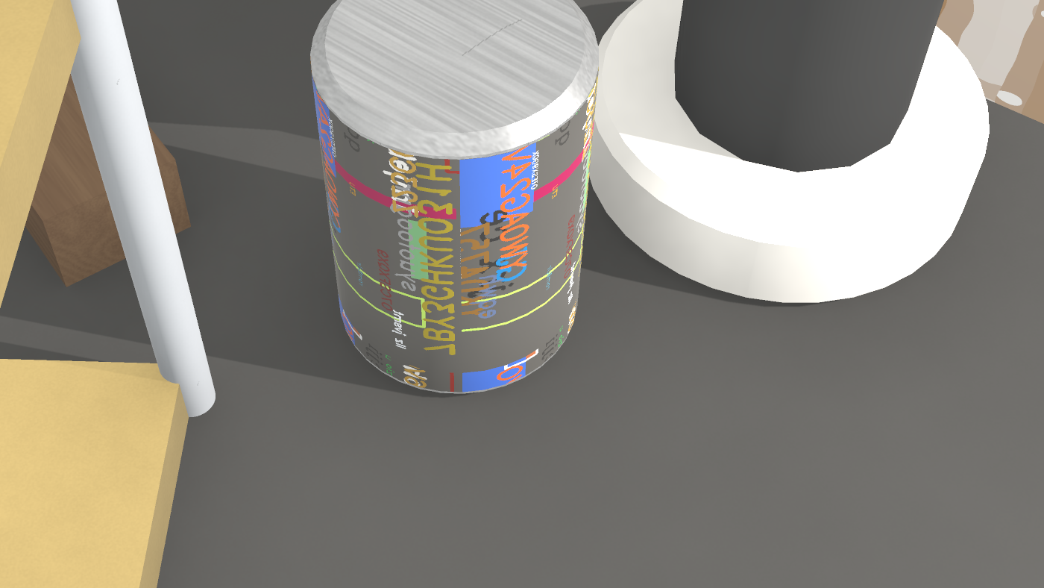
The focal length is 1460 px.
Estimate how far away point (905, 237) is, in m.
0.44
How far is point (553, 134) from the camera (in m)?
0.36
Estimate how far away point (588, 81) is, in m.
0.37
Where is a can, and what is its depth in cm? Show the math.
Pixel: (456, 180)
Edge pixels: (326, 196), (586, 196)
Apparent span = 586 - 326 = 260 px
True span ≈ 7.0 cm
Depth = focal length · true span / apparent span = 1460 · 7.0 / 260 = 39.3 cm
